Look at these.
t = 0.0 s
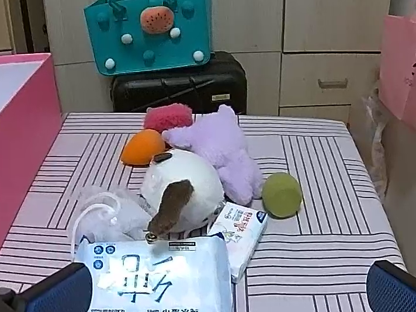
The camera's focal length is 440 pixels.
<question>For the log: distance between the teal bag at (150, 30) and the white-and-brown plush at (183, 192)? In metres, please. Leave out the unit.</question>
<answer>0.763</answer>
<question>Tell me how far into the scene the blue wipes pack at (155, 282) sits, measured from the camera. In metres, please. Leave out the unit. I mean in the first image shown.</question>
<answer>0.328</answer>
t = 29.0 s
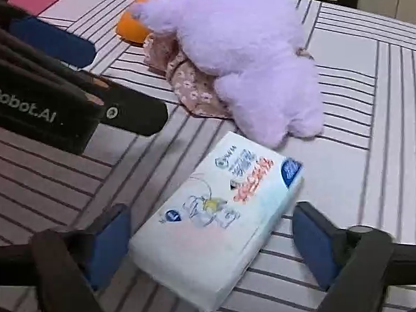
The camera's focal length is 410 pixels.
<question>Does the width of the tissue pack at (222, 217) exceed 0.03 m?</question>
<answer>Yes.</answer>
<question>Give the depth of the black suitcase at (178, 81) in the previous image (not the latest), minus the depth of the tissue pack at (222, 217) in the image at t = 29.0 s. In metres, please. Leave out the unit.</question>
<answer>0.923</answer>
